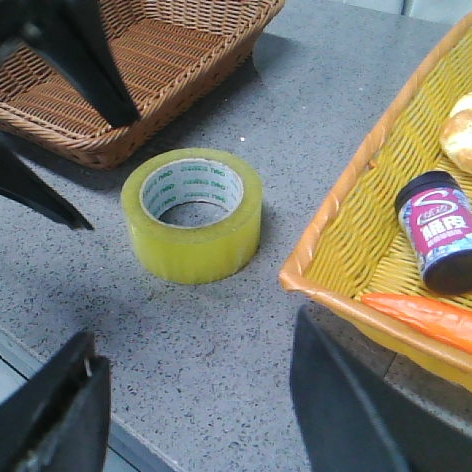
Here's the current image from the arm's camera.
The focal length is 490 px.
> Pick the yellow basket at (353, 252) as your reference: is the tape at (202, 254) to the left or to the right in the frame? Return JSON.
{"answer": "left"}
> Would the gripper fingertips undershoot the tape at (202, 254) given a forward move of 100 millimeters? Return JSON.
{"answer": true}
